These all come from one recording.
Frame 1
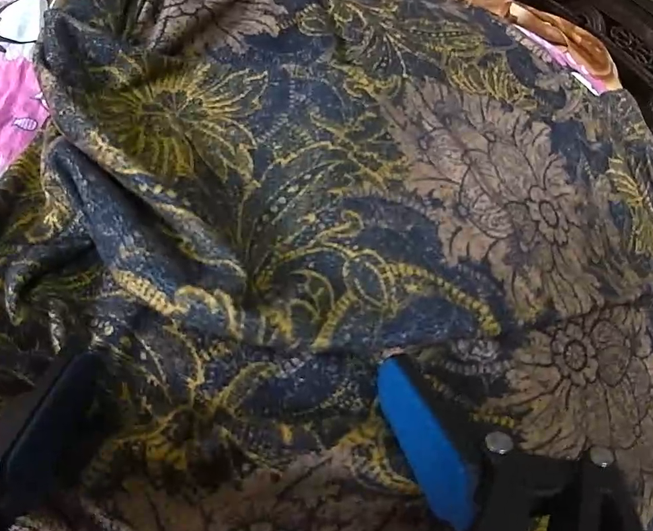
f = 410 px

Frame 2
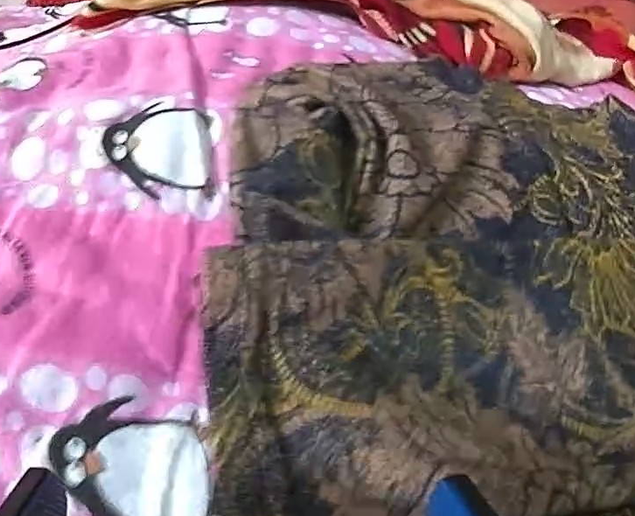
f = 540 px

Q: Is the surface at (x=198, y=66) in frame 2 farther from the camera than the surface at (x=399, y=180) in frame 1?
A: Yes
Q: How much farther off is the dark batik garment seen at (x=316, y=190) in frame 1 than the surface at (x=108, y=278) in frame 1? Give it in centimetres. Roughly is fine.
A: Around 3 centimetres
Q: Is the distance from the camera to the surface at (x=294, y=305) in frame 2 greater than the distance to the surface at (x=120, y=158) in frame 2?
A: No
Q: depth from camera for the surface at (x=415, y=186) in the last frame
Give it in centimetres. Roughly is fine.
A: Around 22 centimetres
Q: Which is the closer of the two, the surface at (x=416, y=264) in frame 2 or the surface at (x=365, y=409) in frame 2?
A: The surface at (x=365, y=409) in frame 2
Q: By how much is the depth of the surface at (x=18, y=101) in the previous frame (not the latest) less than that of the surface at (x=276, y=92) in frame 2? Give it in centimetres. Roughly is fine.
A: 8 centimetres
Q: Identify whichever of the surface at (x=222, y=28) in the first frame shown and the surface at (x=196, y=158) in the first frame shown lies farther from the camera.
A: The surface at (x=222, y=28) in the first frame shown
